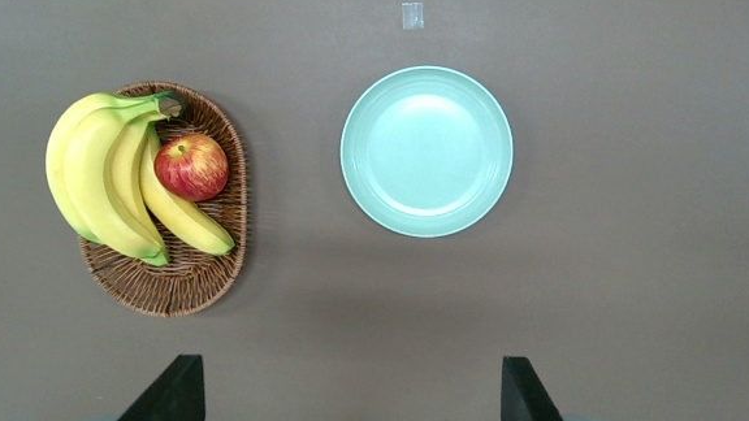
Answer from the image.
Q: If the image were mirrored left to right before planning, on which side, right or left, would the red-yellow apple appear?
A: right
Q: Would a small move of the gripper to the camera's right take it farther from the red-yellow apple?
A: yes
